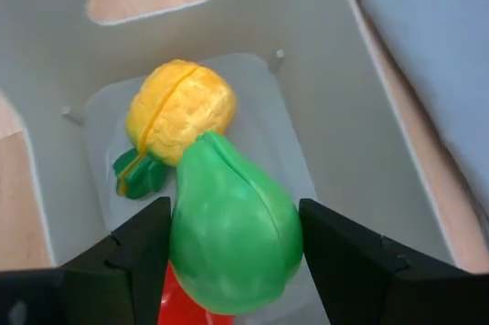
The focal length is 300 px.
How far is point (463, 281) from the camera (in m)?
0.045
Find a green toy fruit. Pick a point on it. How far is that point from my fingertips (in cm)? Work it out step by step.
Where the fingertips would meet: at (241, 215), depth ≈ 11.0 cm
Green toy fruit: at (235, 247), depth ≈ 8.9 cm
Ahead = object depth - fingertip depth = 8.9 - 11.0 = -2.1 cm
Right of the fingertips ≈ -0.4 cm
Down from the fingertips ≈ 0.6 cm
Total distance = √(ahead² + right² + down²) = √((-2.1)² + (-0.4)² + 0.6²) = 2.2 cm
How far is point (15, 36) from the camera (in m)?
0.113
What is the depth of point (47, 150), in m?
0.129
